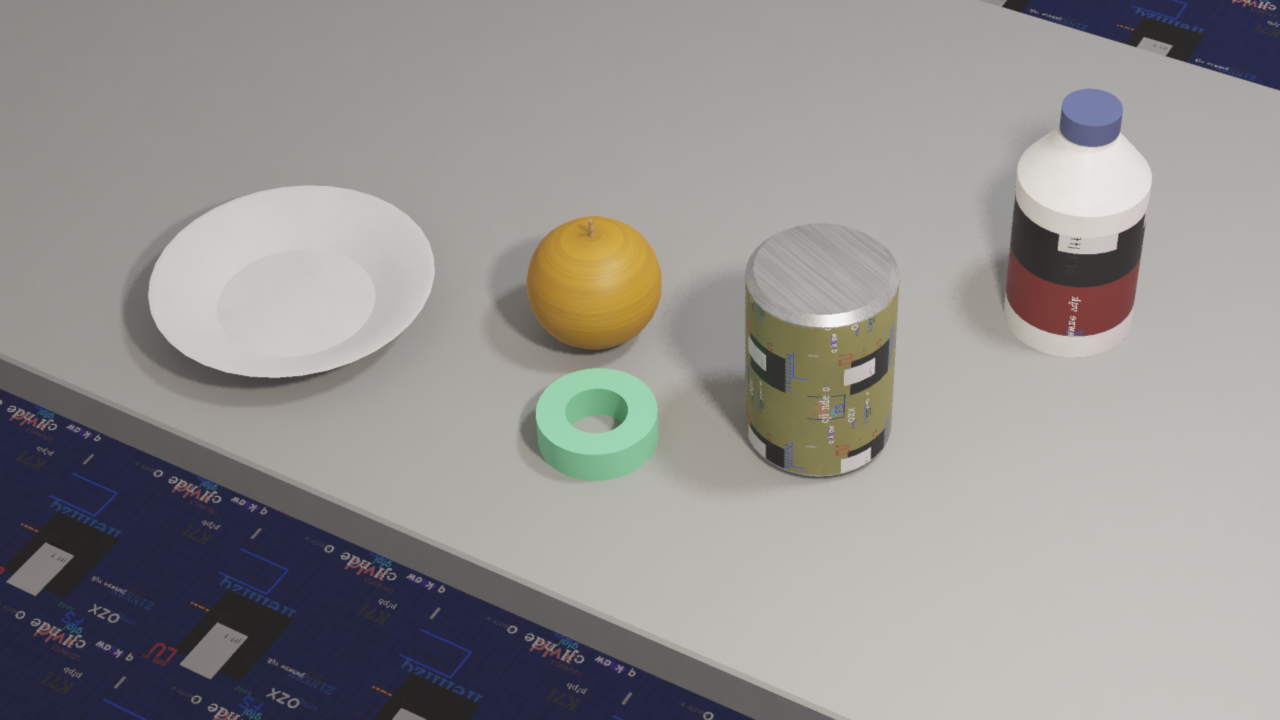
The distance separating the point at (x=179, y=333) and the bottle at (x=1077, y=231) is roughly forty-seven centimetres.
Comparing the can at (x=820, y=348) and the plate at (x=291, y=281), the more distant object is the plate.
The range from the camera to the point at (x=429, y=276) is one hundred thirty-three centimetres.
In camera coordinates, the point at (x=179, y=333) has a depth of one hundred thirty-one centimetres.
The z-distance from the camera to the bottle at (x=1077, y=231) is one hundred twenty-four centimetres.
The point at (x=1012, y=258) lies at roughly one hundred twenty-nine centimetres from the camera.
